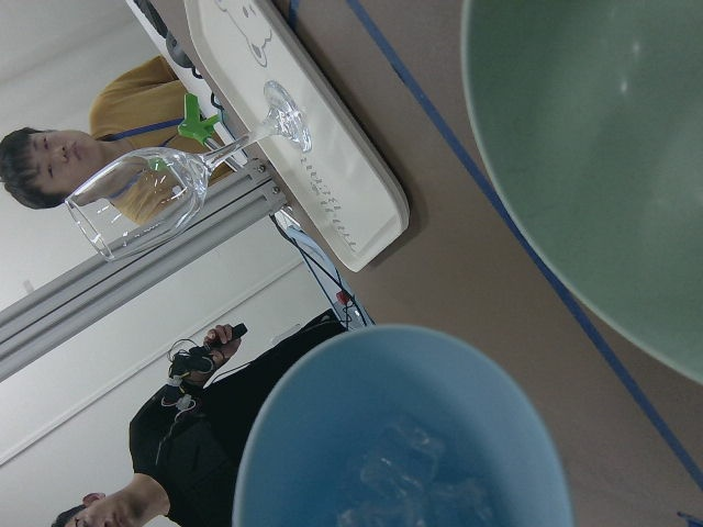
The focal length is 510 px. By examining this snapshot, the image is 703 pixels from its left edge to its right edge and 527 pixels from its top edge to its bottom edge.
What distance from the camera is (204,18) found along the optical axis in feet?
1.63

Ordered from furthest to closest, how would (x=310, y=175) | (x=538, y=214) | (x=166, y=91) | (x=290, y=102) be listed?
(x=166, y=91) > (x=310, y=175) > (x=290, y=102) > (x=538, y=214)

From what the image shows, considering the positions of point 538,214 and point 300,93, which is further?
point 300,93

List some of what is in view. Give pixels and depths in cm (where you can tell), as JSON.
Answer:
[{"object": "bowl", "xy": [615, 166], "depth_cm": 15.8}, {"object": "cup", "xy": [330, 439]}]

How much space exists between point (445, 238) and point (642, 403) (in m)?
0.15

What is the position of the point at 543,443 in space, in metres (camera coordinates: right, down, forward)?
(0.058, 0.054, 0.156)

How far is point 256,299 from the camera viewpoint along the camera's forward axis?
2.44 meters

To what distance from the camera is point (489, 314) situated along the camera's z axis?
354 millimetres

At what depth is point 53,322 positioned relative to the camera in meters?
0.56

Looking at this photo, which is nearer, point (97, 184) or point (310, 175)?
point (97, 184)

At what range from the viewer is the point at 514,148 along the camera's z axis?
6.11 inches

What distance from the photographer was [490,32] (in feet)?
0.44

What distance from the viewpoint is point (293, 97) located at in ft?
1.39

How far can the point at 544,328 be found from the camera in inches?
11.87

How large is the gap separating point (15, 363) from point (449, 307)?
47.2 cm

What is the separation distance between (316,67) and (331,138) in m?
0.06

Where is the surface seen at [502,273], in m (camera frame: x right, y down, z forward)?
(0.090, 0.004, 0.305)

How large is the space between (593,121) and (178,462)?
117.3 centimetres
